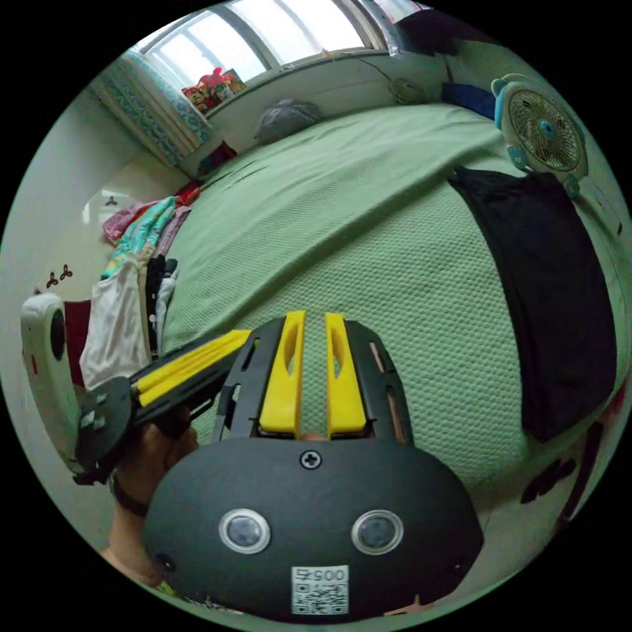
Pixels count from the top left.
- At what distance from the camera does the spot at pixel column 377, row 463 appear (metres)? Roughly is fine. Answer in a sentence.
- The z-distance from the camera to the spot at pixel column 377, row 463 is 0.04 m.
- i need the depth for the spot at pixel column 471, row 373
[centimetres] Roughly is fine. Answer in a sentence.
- Seen from the camera, the spot at pixel column 471, row 373 lies at a depth of 14 cm.
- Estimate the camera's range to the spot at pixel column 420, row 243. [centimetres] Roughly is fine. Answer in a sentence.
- From where the picture was taken, the spot at pixel column 420, row 243 is about 20 cm away.
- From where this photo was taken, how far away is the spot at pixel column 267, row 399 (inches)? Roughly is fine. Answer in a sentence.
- The spot at pixel column 267, row 399 has a depth from the camera of 3 in.
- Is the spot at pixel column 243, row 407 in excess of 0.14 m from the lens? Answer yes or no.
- No
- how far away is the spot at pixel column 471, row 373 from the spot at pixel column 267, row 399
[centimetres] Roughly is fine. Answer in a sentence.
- From the spot at pixel column 267, row 399 to the spot at pixel column 471, row 373 it is 18 cm.
